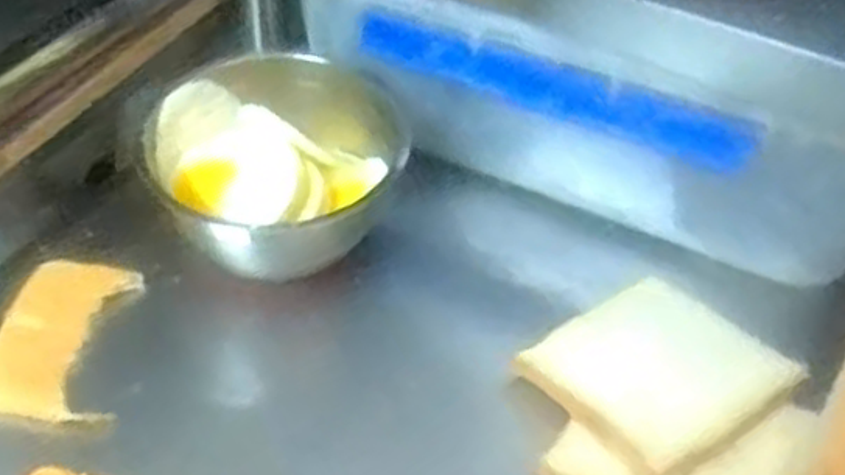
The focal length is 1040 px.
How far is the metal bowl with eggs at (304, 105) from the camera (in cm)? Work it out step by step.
Edges: (119, 149), (410, 149)
Actual span ≈ 19.9 cm
Apparent span = 410 - 119 = 291 px
Distance from the camera = focal length · actual span / apparent span = 1040 · 19.9 / 291 = 71.1 cm
